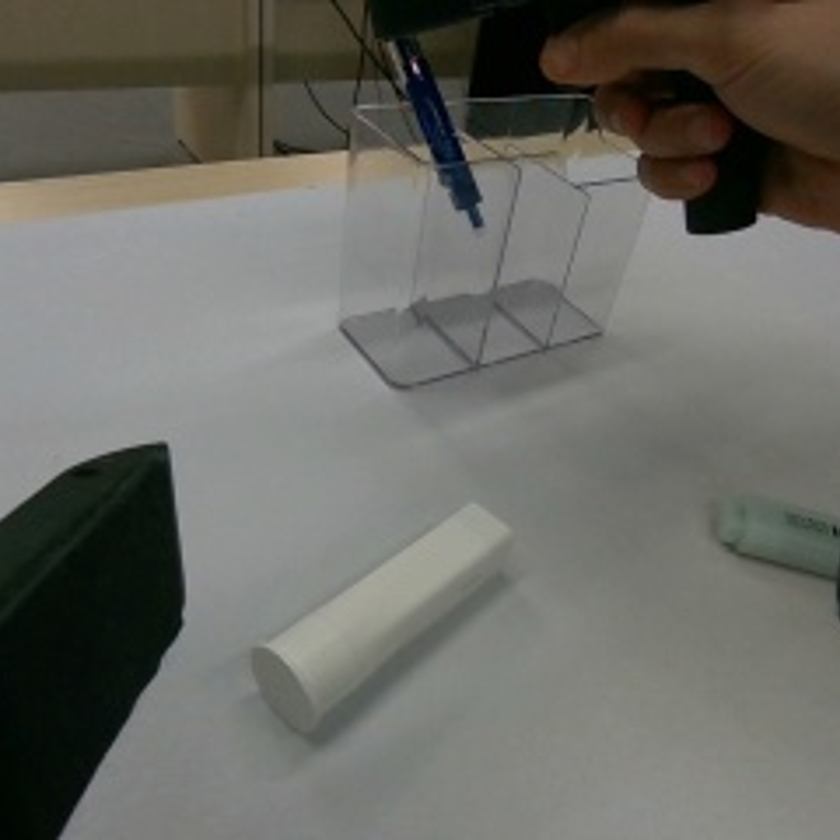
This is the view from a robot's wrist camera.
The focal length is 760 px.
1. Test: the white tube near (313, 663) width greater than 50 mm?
No.
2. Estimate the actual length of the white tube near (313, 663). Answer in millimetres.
89 mm.
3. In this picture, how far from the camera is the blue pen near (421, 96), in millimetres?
273 mm.
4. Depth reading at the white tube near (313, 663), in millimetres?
197 mm.
